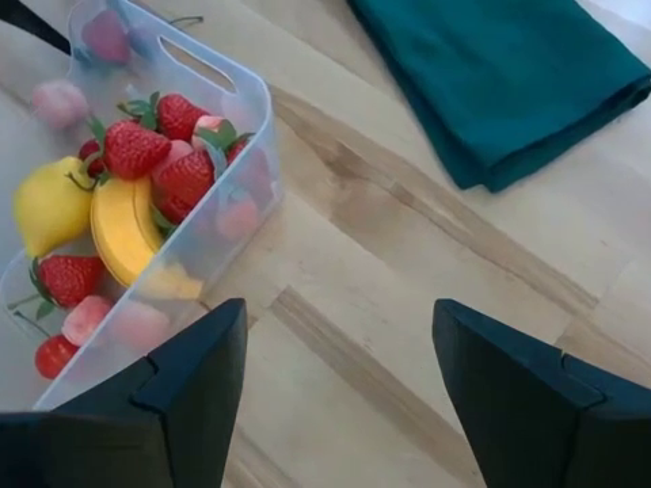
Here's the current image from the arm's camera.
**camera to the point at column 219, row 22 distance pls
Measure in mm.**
About 320 mm from the camera.

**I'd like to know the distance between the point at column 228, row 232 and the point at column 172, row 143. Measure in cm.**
approx 7.3 cm

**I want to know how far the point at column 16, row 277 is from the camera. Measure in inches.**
Somewhere near 10.9 in.

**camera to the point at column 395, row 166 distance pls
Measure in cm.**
Close to 27.2 cm.

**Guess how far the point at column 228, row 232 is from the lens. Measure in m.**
Estimated at 0.236 m.

